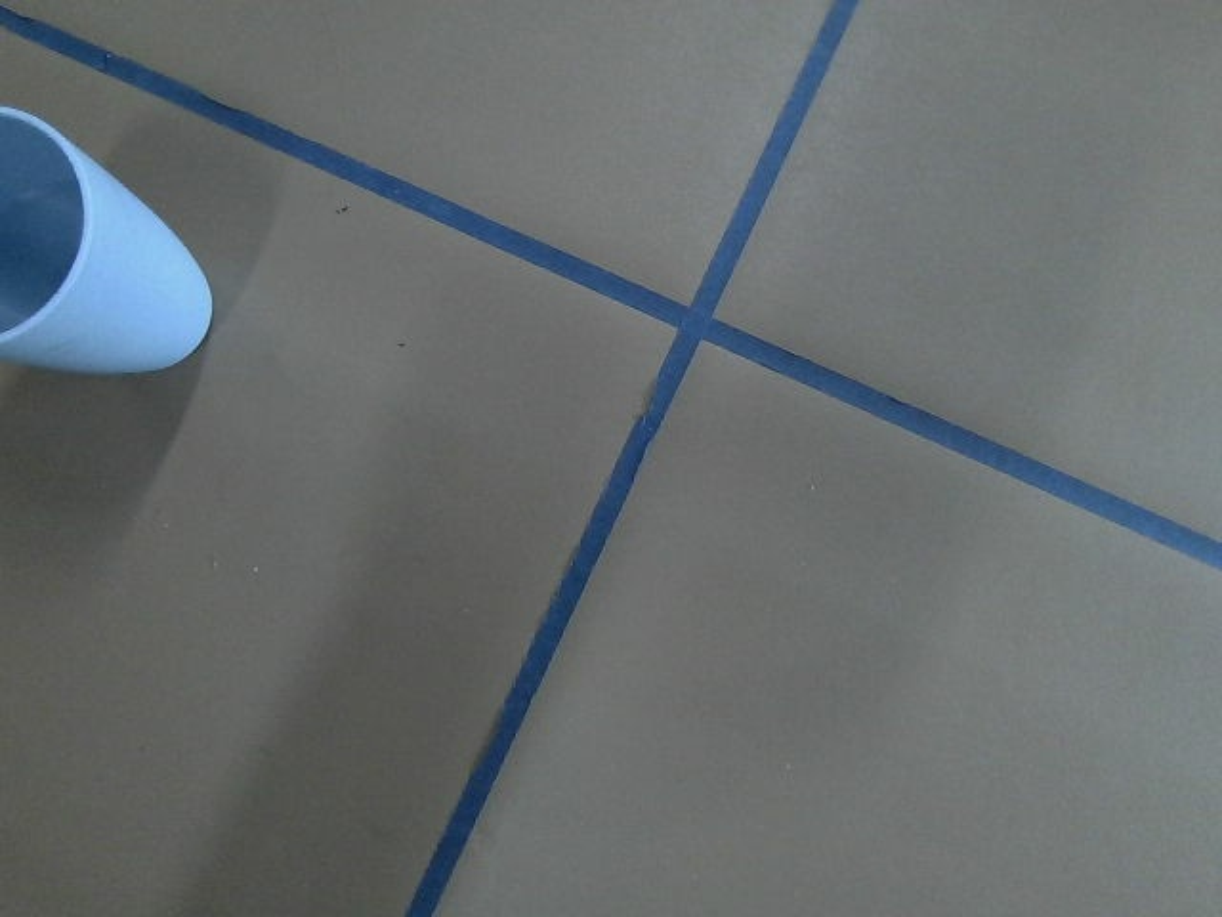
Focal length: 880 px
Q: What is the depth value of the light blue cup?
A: 0.282 m.
